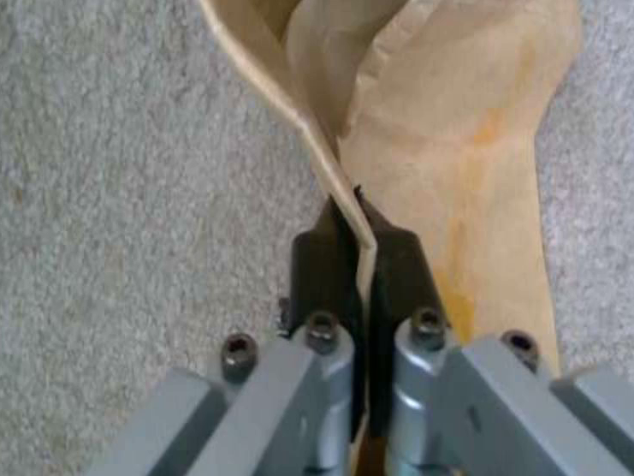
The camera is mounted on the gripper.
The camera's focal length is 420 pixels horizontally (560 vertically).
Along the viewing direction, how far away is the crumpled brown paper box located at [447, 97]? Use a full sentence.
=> The distance from the camera to the crumpled brown paper box located at [447, 97] is 13.8 cm.
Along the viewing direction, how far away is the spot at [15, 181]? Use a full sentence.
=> The distance from the camera to the spot at [15, 181] is 14.0 cm.
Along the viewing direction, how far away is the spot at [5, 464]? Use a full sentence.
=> The distance from the camera to the spot at [5, 464] is 14.9 cm.
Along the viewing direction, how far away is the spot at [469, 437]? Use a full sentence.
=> The distance from the camera to the spot at [469, 437] is 7.9 cm.
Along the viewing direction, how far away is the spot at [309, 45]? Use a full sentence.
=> The distance from the camera to the spot at [309, 45] is 14.2 cm.
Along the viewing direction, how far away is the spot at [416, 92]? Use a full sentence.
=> The distance from the camera to the spot at [416, 92] is 13.8 cm.
